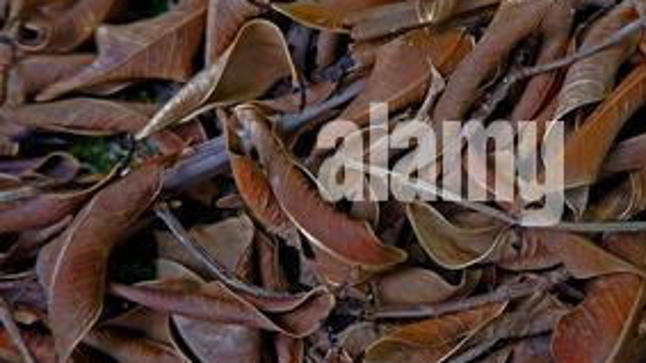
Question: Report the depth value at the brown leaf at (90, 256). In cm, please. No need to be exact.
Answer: Roughly 104 centimetres.

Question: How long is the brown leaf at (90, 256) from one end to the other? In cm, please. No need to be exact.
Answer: Maybe 12 centimetres.

